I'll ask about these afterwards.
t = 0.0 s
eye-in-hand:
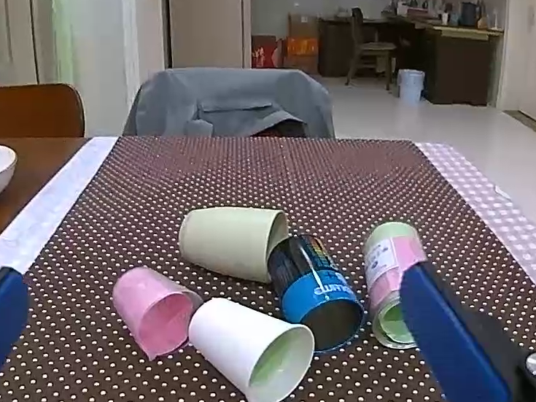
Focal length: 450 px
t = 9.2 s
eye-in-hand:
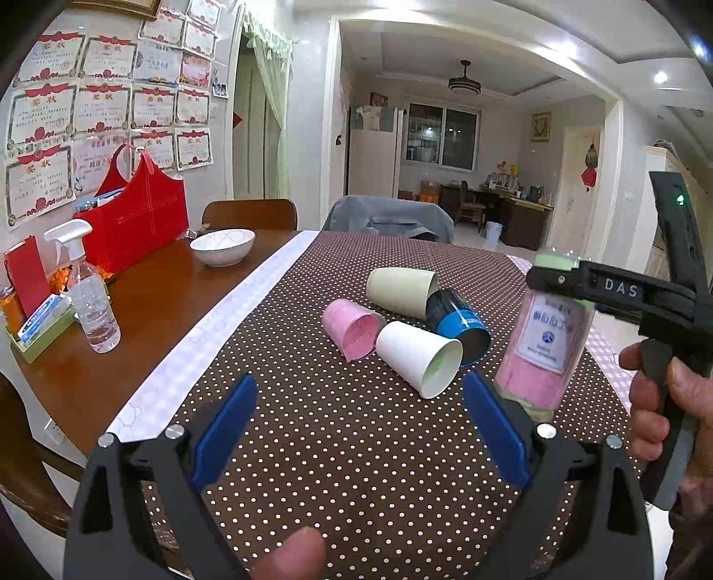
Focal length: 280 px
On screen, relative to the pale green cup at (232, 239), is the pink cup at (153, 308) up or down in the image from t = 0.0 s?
Down.
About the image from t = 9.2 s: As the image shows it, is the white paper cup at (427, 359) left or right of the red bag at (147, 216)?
Right.
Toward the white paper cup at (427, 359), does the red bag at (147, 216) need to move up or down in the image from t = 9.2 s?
Down.
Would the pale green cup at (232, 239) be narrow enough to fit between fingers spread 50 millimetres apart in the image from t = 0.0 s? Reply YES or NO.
NO.
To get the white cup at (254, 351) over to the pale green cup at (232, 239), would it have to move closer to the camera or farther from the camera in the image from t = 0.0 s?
Farther.
